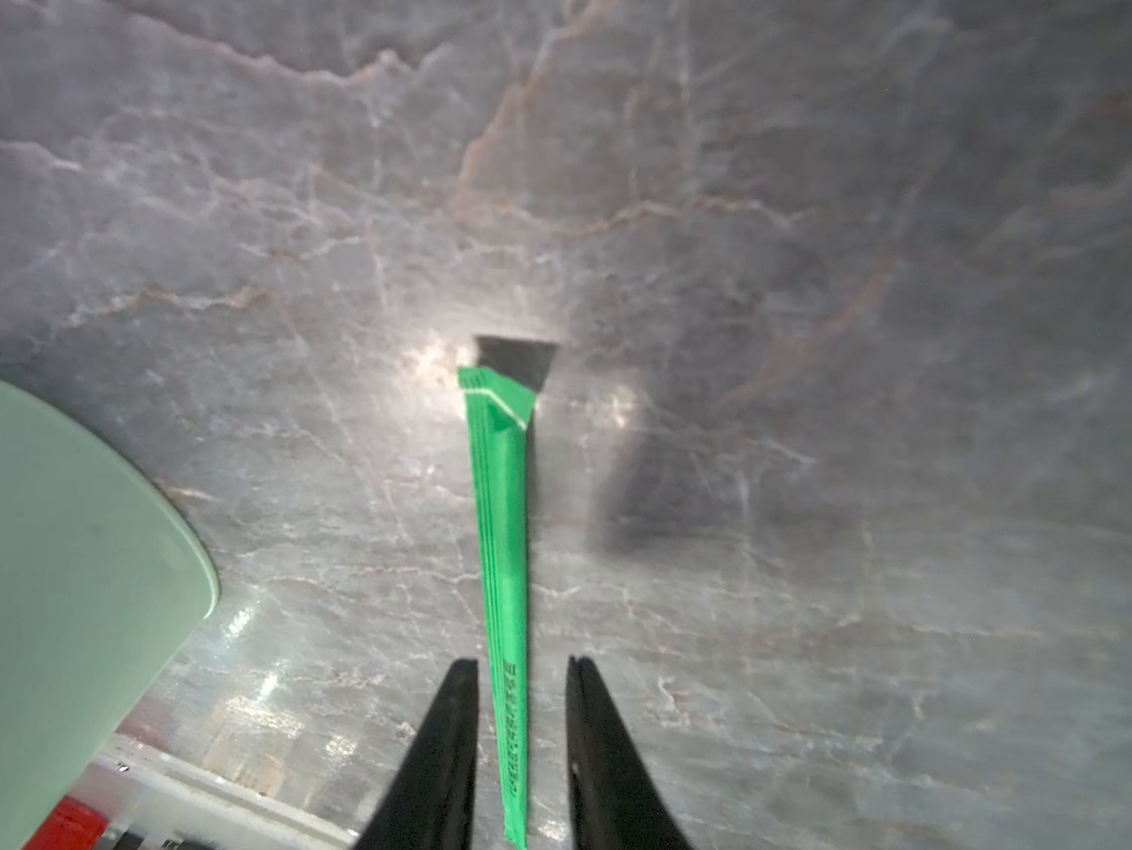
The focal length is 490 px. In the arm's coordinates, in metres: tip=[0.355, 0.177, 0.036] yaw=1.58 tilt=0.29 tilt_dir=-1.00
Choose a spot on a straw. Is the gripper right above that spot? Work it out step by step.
Straw: at (498, 519)
Going straight down, the gripper lands at: (543, 587)
Offset right in the picture ≈ -0.010 m
Offset up in the picture ≈ 0.022 m
Picture right, in the arm's axes = (cos(yaw), sin(yaw)) = (cos(1.58), sin(1.58)) = (-0.009, 1.000)
Picture up, in the arm's axes = (-sin(yaw), cos(yaw)) = (-1.000, -0.009)
Move = offset right × picture right + offset up × picture up = -0.010 × (-0.009, 1.000) + 0.022 × (-1.000, -0.009) = (-0.022, -0.010) m
Target = tip + move = (0.355, 0.177) + (-0.022, -0.010) = (0.333, 0.167) m
Distance to move = √((-0.022)² + (-0.010)²) = 0.024 m
Lined up (within 0.02 m)? 0.024 ≥ 0.02, so no
